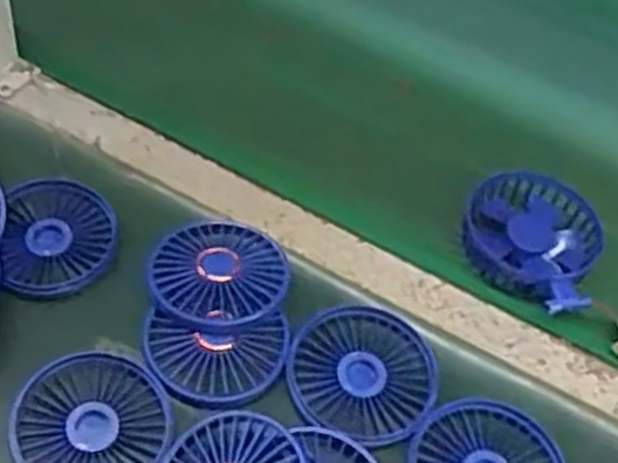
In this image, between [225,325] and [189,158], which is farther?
[189,158]

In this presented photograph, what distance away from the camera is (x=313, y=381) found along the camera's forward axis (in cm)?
55.8

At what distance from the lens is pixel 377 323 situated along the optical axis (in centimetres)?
57.9

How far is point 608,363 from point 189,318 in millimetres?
260

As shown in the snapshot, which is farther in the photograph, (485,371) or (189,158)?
(189,158)

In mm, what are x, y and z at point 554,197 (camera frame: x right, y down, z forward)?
(167, -24, 653)

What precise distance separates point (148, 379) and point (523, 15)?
459 millimetres

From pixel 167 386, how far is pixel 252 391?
4.9 centimetres

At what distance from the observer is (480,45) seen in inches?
31.03

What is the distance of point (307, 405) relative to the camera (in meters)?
0.553

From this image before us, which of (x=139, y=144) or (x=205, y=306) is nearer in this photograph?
(x=205, y=306)

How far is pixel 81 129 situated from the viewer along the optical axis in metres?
0.654

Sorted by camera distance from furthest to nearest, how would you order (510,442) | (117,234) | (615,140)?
(615,140) → (117,234) → (510,442)

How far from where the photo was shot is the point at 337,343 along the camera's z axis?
1.867 ft

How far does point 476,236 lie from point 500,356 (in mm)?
88

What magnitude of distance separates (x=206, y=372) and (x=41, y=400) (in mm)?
96

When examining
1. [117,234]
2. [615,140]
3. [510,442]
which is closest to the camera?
[510,442]

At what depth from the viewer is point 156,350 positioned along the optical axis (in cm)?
55.2

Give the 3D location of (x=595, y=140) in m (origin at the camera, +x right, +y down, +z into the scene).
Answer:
(0.220, -0.070, 0.738)

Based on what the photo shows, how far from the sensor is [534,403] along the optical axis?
1.849 feet

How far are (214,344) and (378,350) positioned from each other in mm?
99

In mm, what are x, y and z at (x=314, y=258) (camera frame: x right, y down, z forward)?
(3, 18, 614)

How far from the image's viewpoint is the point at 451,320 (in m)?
0.599
